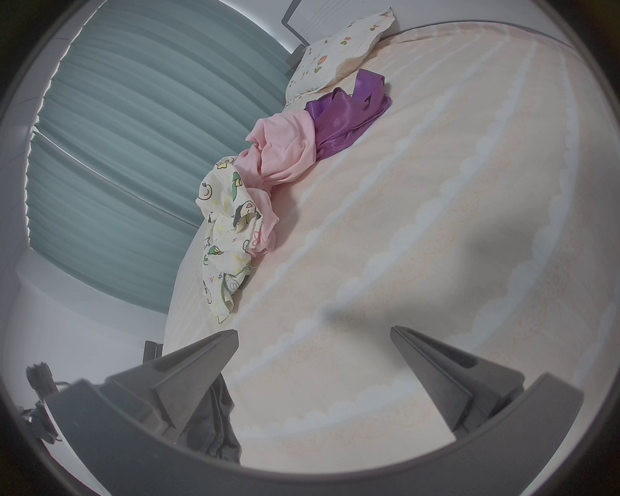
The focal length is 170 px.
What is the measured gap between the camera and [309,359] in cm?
12.6

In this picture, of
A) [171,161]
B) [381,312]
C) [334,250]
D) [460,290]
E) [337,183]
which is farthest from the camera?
[171,161]

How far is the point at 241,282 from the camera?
23.3 cm

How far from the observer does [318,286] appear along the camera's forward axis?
0.499 feet

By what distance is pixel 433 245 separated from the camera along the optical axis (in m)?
0.10

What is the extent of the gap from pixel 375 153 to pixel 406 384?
0.699 feet

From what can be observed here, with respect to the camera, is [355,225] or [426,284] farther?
[355,225]

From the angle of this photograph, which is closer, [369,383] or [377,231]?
[369,383]

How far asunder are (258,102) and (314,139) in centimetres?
132.1

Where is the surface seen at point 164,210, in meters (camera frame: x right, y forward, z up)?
(-1.324, 1.212, 0.345)

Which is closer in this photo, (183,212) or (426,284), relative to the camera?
(426,284)

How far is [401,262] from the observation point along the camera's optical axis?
0.11m

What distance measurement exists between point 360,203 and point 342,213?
22mm

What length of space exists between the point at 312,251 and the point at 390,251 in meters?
0.08

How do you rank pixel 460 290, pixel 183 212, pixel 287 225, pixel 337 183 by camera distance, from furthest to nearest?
pixel 183 212, pixel 287 225, pixel 337 183, pixel 460 290

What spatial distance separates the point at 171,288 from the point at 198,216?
112.5 cm

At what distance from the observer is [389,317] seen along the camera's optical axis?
0.329 feet

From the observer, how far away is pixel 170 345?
1.825 ft

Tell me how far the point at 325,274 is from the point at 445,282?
0.10 metres

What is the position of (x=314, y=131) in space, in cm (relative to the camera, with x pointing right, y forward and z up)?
(0.7, 23.1, 18.4)

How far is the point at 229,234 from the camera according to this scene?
0.22m

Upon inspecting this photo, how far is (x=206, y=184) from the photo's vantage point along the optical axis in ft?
0.69

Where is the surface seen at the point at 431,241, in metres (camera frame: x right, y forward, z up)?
(0.083, 0.099, 0.005)
